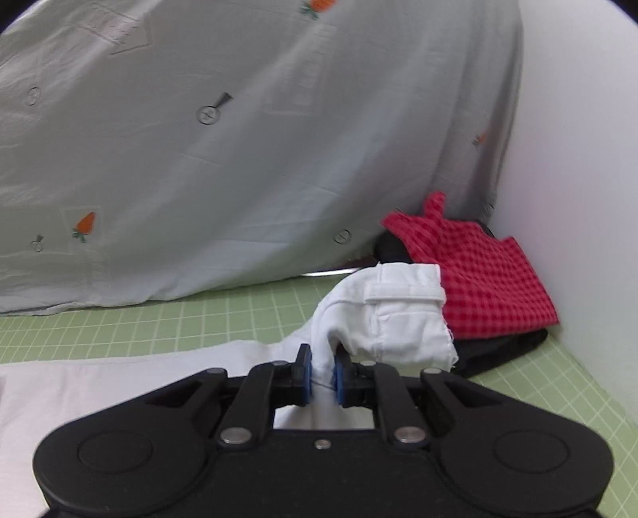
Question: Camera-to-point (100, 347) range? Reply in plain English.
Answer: Measured from the camera, point (100, 347) is 0.338 m away.

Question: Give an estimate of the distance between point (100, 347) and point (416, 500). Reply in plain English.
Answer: Measured point to point, point (100, 347) and point (416, 500) are 0.463 m apart.

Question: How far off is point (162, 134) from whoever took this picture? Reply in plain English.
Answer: The photo places point (162, 134) at a depth of 0.318 m.

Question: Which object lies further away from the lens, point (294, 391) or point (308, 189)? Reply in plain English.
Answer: Of point (294, 391) and point (308, 189), the one farther from the camera is point (308, 189).

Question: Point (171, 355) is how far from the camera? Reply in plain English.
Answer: In camera coordinates, point (171, 355) has a depth of 0.319 m.

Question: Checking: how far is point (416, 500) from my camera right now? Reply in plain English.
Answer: Point (416, 500) has a depth from the camera of 0.038 m.

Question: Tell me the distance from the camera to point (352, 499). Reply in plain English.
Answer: Point (352, 499) has a depth from the camera of 0.040 m.

